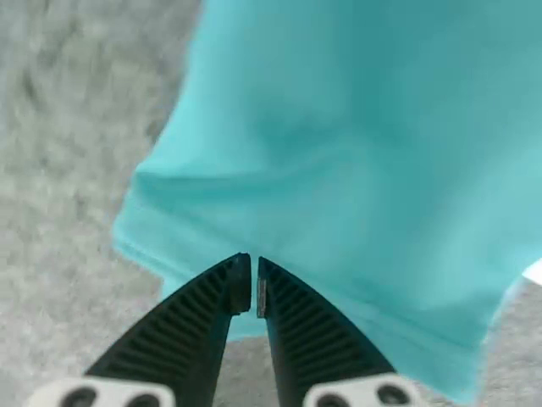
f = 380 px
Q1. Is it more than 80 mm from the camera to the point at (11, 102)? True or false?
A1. true

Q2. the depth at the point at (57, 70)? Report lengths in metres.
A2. about 0.151 m

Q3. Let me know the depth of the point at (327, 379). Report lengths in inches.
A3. about 3.2 in

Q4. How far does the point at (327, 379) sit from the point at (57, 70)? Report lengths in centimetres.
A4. about 14.9 cm

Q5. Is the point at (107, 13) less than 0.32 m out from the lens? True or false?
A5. true

